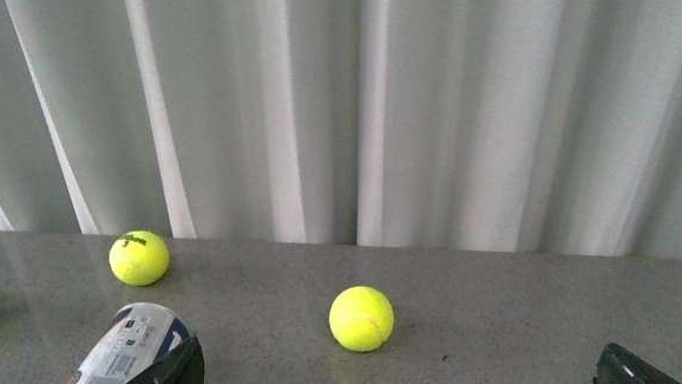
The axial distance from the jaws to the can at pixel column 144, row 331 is 22.6 centimeters.
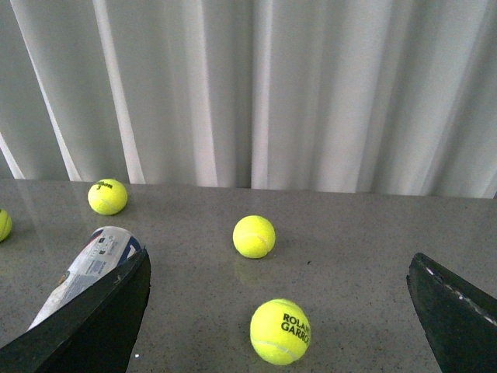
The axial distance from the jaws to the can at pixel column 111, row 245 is 22.7 centimeters.
